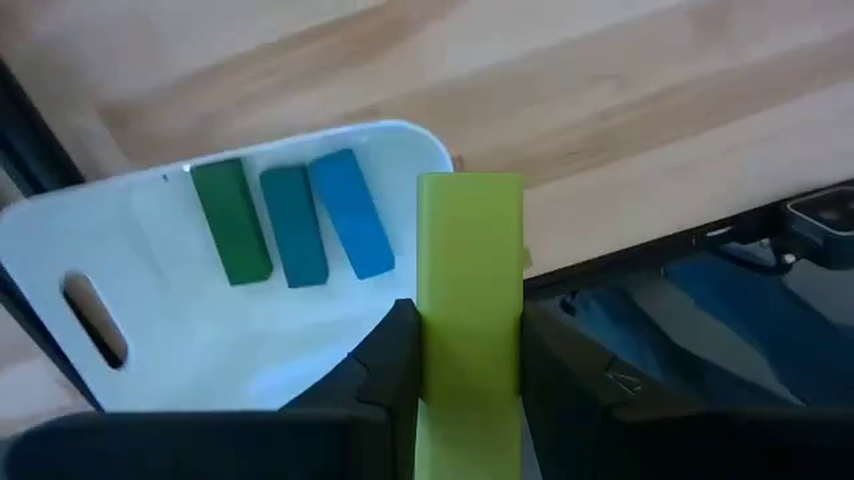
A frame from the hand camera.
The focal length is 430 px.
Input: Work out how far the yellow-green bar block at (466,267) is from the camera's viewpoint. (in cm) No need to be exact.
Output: 10
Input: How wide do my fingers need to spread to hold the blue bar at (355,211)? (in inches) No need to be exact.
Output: 1
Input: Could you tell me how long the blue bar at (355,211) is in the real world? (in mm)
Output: 76
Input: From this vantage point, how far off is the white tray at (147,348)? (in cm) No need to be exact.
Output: 26
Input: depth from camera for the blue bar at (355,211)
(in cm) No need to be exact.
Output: 25
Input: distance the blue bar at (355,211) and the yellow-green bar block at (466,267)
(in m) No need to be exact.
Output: 0.16
